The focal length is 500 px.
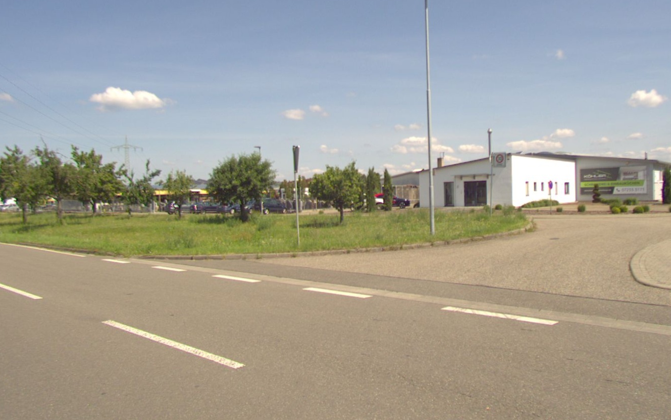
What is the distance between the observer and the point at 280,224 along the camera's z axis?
29.4m

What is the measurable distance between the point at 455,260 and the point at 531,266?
190cm

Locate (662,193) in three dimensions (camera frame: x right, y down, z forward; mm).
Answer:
(30481, -1444, 46022)

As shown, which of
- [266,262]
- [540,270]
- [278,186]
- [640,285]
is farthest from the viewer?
[278,186]

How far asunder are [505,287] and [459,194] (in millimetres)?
38953

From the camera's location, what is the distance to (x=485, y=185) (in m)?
52.5

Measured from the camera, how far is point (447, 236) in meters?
15.9

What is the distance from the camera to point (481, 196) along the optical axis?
45.5 meters

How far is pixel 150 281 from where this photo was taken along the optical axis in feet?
36.1

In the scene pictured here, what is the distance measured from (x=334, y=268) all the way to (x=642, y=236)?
10191mm

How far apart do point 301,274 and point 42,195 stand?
28378 mm

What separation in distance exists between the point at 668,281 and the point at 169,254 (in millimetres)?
12812

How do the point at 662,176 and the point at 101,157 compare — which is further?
the point at 662,176

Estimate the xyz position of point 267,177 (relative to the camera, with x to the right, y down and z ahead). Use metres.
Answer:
(-3.83, -1.83, 28.79)

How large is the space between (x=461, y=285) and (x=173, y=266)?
840 centimetres

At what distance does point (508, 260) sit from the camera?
1176 cm

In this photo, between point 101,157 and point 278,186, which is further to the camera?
point 101,157

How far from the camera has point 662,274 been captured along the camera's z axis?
906 centimetres

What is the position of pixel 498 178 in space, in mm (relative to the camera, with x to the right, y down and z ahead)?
(14420, -2712, 44098)

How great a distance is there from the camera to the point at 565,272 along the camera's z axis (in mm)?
9914

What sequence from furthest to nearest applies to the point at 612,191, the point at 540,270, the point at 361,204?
the point at 612,191, the point at 361,204, the point at 540,270

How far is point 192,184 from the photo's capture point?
3482 centimetres
